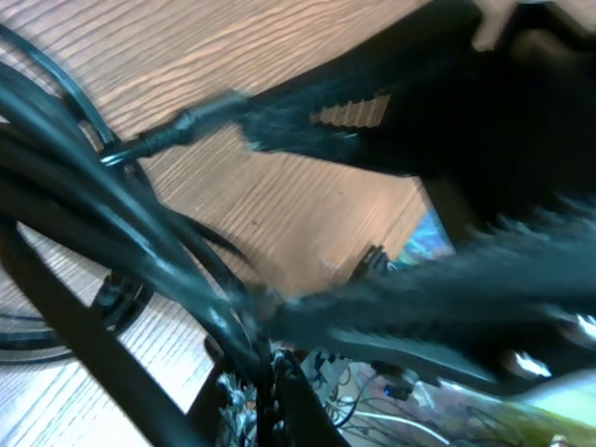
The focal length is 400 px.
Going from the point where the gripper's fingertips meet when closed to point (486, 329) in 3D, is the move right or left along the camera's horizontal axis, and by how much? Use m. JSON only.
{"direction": "right", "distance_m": 0.056}

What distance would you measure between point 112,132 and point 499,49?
33.4cm

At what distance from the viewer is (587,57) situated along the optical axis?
10.9 cm

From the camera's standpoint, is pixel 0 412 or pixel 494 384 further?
pixel 0 412

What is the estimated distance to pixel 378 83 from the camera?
12.9cm

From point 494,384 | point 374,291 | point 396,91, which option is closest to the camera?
point 374,291

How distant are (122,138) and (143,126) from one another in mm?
26

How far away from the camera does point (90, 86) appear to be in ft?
1.156

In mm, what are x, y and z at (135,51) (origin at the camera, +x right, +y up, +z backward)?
(-159, 169, -384)

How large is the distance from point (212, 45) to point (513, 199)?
0.410m

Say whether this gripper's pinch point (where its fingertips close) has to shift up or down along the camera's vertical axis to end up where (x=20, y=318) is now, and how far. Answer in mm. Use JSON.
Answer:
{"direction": "down", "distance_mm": 43}

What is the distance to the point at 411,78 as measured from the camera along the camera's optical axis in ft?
0.429

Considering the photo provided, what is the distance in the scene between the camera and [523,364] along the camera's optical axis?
0.103 meters

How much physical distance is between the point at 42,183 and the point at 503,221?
0.128 meters

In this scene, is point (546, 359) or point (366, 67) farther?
point (366, 67)

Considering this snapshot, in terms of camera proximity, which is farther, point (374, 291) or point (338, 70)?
point (338, 70)

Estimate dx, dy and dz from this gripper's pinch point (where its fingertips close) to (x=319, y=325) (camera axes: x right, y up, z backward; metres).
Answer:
(0.013, 0.011, 0.003)

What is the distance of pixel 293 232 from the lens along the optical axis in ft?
1.720

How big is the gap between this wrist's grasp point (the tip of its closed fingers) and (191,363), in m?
0.354

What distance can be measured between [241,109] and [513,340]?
0.099m

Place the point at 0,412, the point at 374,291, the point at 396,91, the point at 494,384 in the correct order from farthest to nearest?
the point at 0,412 → the point at 396,91 → the point at 494,384 → the point at 374,291

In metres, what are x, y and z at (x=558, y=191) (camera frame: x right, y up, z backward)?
(0.065, 0.008, -0.107)

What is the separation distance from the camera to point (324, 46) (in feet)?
1.899

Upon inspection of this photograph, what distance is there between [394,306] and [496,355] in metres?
0.042

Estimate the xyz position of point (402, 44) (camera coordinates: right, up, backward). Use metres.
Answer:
(0.031, 0.053, -0.121)

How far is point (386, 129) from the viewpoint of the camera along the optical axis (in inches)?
5.82

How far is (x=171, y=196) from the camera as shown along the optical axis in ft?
1.333
